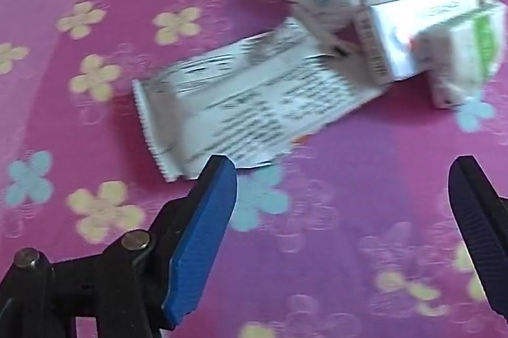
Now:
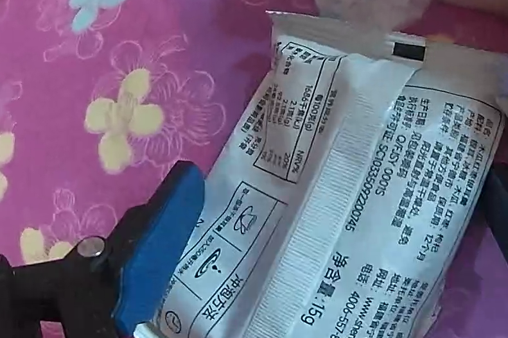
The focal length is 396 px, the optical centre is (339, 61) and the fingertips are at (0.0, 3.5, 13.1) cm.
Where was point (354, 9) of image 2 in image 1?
[315, 17]
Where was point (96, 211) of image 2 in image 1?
[143, 57]
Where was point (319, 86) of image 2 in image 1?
[291, 39]
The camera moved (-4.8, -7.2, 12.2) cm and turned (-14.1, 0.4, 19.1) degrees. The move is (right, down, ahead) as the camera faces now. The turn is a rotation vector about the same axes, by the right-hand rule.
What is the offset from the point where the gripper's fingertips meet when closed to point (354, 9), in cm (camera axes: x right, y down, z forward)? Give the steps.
In image 1: (315, 17)
Lens distortion: small
Without the rotation = (315, 17) rotated by (14.1, -0.4, -19.1) degrees = (280, -73)
Shift in y = -73 - 9 = -82 px
Pixels from centre = -73 - 61 = -134 px
Depth = (focal length * move down - pixels from centre * move ahead) / shift = (396 * (-7.2) - (-134) * 12.2) / (-82) = (-2851.2 - (-1634.8)) / (-82) = -1216.4 / (-82) = 14.8 cm
Right of the camera = (x - centre x) * depth / focal length = (354 - 339) * 14.8 / 396 = 0.6 cm
Down from the camera = (y - centre y) * depth / focal length = (9 - 61) * 14.8 / 396 = -1.9 cm
Offset = (right, down, depth) - fingertips = (0.6, -1.9, 14.8) - (0.0, 3.5, 13.1) = (0.6, -5.4, 1.7) cm
Would the fingertips close on that exact spot? no
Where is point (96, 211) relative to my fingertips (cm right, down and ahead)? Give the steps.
In image 1: (143, 57)
Lens distortion: too large to triangulate
Depth ≈ 11.7 cm
Right of the camera ≈ -8.9 cm
Down from the camera ≈ 5.5 cm
Offset = (right, down, depth) - fingertips = (-8.9, 5.5, 11.7) - (0.0, 3.5, 13.1) = (-8.9, 2.0, -1.4) cm
Would the fingertips close on that exact spot? no
